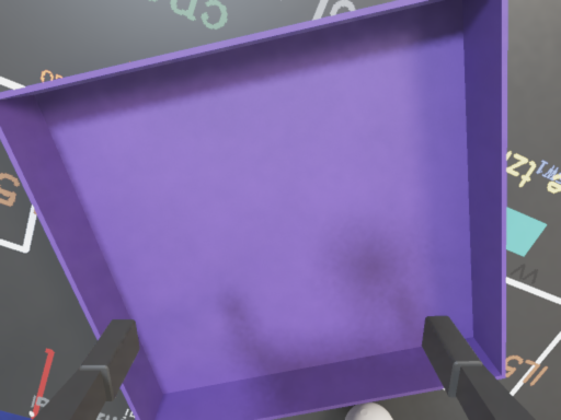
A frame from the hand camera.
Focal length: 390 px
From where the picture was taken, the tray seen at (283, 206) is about 24.3 centimeters away.
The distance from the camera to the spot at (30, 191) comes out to 19.7 centimeters.
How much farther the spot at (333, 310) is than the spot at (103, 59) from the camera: 6.1 centimeters.
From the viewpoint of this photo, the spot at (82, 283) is 22.4 centimeters away.
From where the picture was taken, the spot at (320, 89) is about 21.8 centimeters away.
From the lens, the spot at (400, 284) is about 26.7 centimeters away.
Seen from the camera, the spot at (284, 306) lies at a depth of 27.1 centimeters.
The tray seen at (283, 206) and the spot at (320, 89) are 7.4 centimeters apart.
